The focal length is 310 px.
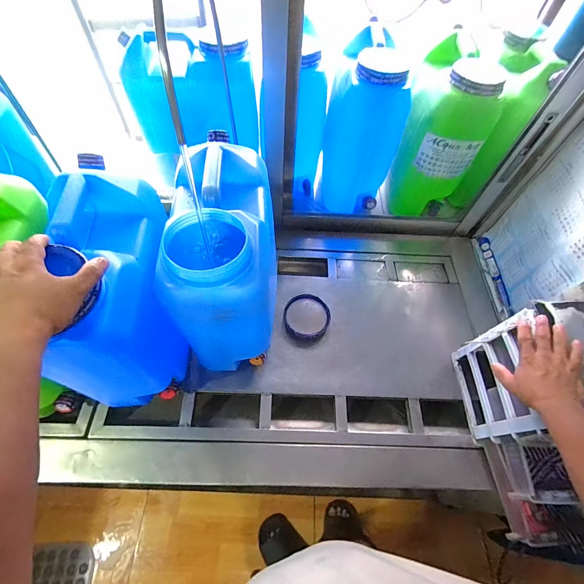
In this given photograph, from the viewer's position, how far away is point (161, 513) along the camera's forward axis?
3.510ft

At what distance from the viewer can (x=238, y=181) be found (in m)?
0.548

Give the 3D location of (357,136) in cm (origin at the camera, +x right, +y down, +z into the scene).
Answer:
(16.1, -38.3, 77.3)

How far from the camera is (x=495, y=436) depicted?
629mm

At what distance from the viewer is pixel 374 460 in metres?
0.711

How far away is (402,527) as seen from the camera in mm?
1007

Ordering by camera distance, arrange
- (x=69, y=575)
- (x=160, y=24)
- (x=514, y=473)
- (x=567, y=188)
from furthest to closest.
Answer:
(x=69, y=575) > (x=567, y=188) > (x=514, y=473) > (x=160, y=24)

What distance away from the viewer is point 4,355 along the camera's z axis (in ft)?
0.902

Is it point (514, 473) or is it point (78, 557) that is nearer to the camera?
point (514, 473)

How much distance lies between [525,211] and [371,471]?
0.749 m

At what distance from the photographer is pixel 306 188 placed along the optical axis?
0.999 metres

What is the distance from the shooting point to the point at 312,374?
0.753 meters

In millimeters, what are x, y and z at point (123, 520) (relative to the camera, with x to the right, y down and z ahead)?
(-570, 772, 1062)

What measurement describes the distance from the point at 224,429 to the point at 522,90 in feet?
3.459

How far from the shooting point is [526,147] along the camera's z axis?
73.2 cm

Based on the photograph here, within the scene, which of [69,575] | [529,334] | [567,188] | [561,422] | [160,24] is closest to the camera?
[160,24]

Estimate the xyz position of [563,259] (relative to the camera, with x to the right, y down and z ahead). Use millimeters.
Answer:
(588, -71, 680)

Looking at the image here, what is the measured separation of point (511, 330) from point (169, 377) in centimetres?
67.6

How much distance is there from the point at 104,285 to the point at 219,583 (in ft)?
3.549

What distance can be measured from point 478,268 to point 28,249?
1.016 meters

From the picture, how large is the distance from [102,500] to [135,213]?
107.4 cm

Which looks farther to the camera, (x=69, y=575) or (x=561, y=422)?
(x=69, y=575)

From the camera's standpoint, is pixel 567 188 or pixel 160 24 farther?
pixel 567 188
